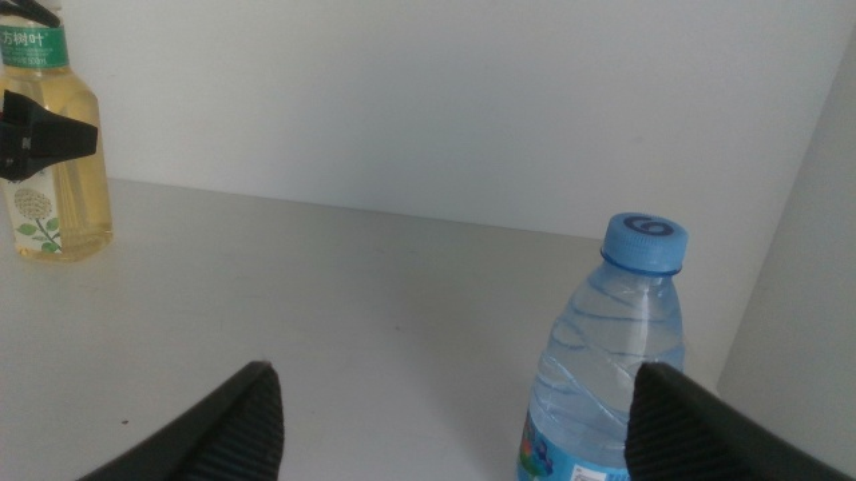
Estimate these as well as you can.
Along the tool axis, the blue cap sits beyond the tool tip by 11.7 cm.
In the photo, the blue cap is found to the right of the gripper.
